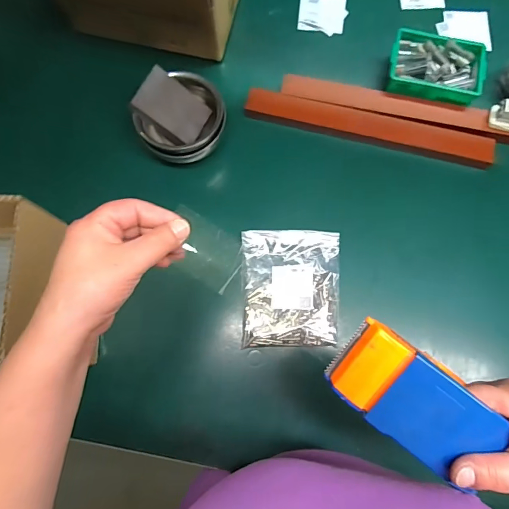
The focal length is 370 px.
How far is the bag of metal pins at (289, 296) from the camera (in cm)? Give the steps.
Edge pixels: (289, 230), (289, 346)
Real size ≈ 17.1 cm
Size in pixels = 346 - 230 = 116 px
Distance from the camera = focal length · real size / size in pixels = 370 · 17.1 / 116 = 54.5 cm
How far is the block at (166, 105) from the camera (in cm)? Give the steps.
Edge pixels: (141, 84), (202, 130)
Real size ≈ 10.9 cm
Size in pixels = √((202 - 141)² + (130 - 84)²) = 76 px
Distance from the camera = focal length · real size / size in pixels = 370 · 10.9 / 76 = 53.1 cm
